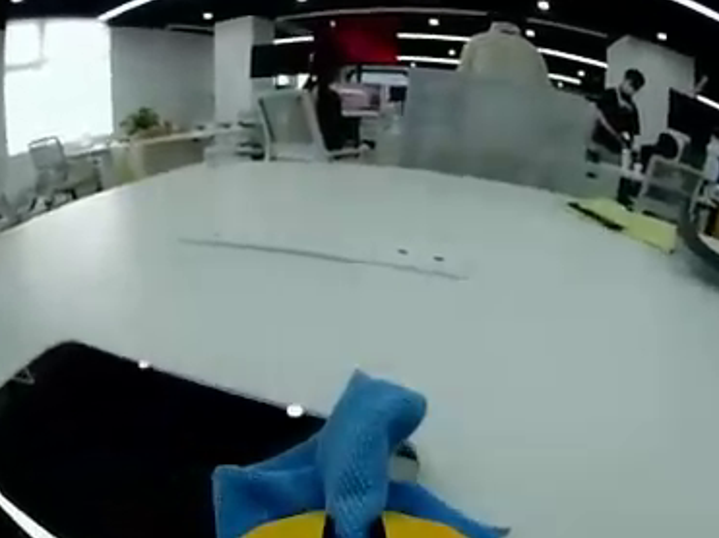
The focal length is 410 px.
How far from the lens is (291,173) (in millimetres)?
835

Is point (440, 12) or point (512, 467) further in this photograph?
point (440, 12)

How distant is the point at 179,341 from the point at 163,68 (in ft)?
21.503

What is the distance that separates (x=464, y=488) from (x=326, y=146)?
2041 mm

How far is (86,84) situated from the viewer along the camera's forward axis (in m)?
4.078

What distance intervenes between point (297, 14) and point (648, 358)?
6.940 metres

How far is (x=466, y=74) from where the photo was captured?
91.6 centimetres

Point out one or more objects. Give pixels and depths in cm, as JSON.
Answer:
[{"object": "blue cleaning cloth", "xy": [338, 471], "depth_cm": 10.5}]

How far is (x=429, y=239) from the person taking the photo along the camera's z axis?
0.424 meters

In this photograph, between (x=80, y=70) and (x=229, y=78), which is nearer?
(x=80, y=70)

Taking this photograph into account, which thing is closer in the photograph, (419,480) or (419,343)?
(419,480)

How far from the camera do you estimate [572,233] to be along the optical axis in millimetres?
521

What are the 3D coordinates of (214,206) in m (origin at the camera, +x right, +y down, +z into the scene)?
(-0.204, -0.095, 0.555)

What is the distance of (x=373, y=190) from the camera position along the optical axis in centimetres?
65.7

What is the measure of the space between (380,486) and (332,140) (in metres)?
2.099

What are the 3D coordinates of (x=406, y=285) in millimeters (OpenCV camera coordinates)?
(36, 12, 316)

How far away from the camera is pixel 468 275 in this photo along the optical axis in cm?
33.9

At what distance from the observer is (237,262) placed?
1.150 feet
